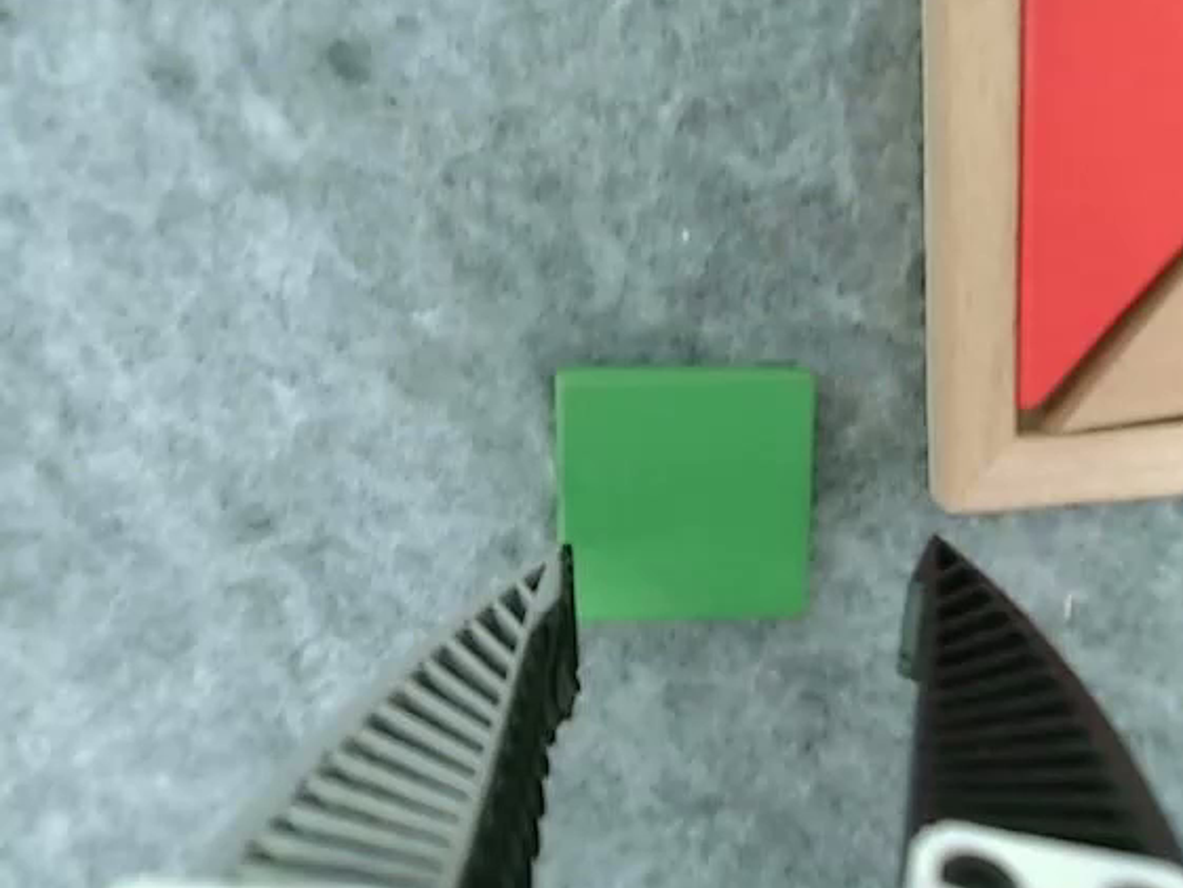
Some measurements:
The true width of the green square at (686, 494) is 4 cm.
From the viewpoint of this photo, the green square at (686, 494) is 13 cm away.
